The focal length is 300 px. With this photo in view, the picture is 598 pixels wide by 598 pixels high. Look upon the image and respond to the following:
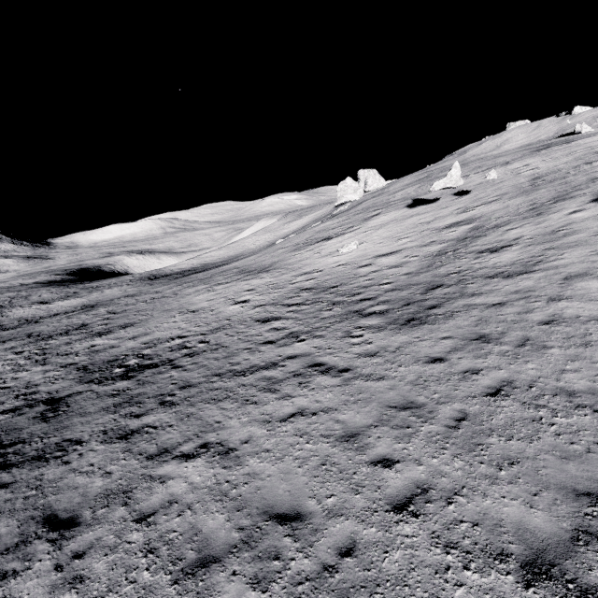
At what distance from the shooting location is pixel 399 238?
25.2 metres

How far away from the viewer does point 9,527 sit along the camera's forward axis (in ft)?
25.2

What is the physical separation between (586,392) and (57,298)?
76.8 m

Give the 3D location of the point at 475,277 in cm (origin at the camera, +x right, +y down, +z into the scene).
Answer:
(870, -108, 1477)

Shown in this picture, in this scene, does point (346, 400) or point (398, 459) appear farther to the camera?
point (346, 400)

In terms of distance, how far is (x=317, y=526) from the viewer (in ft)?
19.3

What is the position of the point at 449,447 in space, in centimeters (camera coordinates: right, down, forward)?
(342, 336, 678)

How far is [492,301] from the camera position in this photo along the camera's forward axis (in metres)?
12.3

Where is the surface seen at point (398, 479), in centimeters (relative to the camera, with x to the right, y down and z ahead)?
(212, 385, 636)

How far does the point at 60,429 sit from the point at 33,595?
7.25 meters

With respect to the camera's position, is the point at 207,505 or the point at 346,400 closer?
the point at 207,505

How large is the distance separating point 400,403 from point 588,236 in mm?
13851

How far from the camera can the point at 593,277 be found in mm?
11484

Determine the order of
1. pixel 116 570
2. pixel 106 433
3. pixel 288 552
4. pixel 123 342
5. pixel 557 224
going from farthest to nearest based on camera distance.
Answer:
pixel 123 342, pixel 557 224, pixel 106 433, pixel 116 570, pixel 288 552

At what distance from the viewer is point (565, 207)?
60.1 feet

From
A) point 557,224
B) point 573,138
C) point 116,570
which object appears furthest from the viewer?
point 573,138

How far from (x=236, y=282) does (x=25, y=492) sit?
23.2m

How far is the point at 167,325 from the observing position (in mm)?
22656

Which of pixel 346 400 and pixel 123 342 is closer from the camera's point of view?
pixel 346 400

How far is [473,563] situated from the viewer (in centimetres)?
471

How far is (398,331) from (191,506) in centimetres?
920

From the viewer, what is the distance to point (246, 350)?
14.6 metres

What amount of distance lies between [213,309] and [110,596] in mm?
18892
